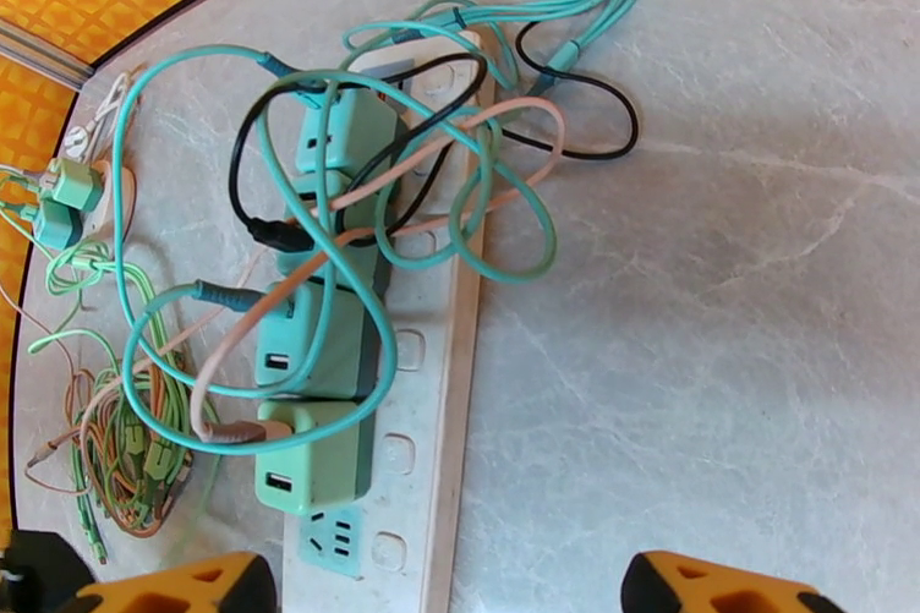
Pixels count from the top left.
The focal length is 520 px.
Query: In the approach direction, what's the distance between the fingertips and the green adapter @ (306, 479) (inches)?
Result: That'd be 2.5 inches.
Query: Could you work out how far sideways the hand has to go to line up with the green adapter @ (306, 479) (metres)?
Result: 0.050 metres left, roughly.
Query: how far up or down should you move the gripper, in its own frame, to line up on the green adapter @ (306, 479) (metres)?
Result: It's 0.043 metres down.
